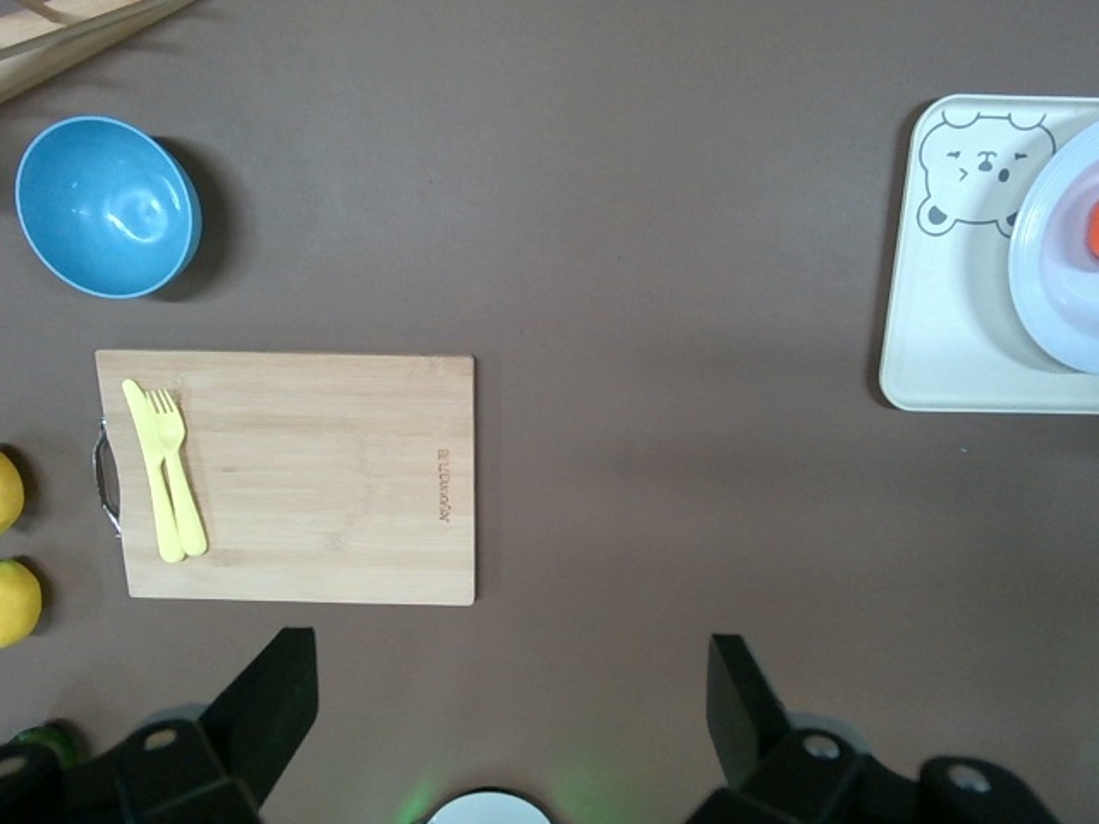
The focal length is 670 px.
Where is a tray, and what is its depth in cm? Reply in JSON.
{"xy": [959, 352], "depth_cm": 59.4}
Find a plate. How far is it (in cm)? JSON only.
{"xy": [1055, 270], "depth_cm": 58.0}
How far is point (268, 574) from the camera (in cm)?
62.7
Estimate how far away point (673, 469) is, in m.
0.619
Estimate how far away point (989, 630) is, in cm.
65.9
